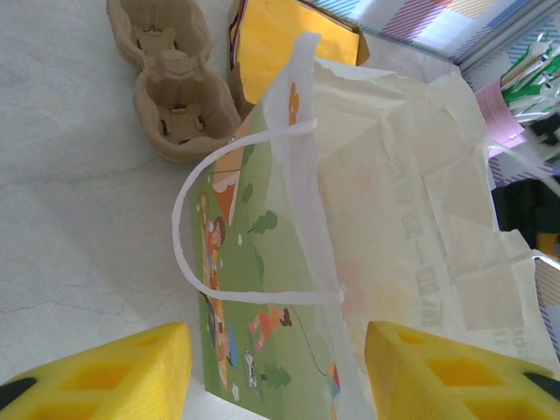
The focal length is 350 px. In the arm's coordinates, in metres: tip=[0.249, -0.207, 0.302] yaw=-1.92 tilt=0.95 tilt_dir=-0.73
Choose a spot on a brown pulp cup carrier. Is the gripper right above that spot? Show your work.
Brown pulp cup carrier: pixel (184, 102)
Spot straight below the gripper: (138, 352)
Offset right in the image ≈ 0.008 m
Offset up in the image ≈ 0.270 m
Image right, in the arm's axes = (cos(yaw), sin(yaw)) = (cos(-1.92), sin(-1.92)) = (-0.342, -0.940)
Image up, in the arm's axes = (-sin(yaw), cos(yaw)) = (0.940, -0.342)
Move = offset right * image right + offset up * image up = 0.008 * (-0.342, -0.940) + 0.270 * (0.940, -0.342) = (0.251, -0.100) m
Goal = tip + move = (0.249, -0.207) + (0.251, -0.100) = (0.500, -0.307) m
Distance to move = sqrt(0.251^2 + (-0.100)^2) = 0.270 m
Lined up (within 0.02 m)? 0.270 >= 0.02, so no
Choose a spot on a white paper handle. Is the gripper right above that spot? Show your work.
White paper handle: pixel (283, 297)
Spot straight below the gripper: (138, 352)
Offset right in the image ≈ 0.039 m
Offset up in the image ≈ 0.024 m
Image right, in the arm's axes = (cos(yaw), sin(yaw)) = (cos(-1.92), sin(-1.92)) = (-0.342, -0.940)
Image up, in the arm's axes = (-sin(yaw), cos(yaw)) = (0.940, -0.342)
Move = offset right * image right + offset up * image up = 0.039 * (-0.342, -0.940) + 0.024 * (0.940, -0.342) = (0.009, -0.045) m
Goal = tip + move = (0.249, -0.207) + (0.009, -0.045) = (0.258, -0.252) m
Distance to move = sqrt(0.009^2 + (-0.045)^2) = 0.046 m
Lined up (within 0.02 m)? 0.046 >= 0.02, so no
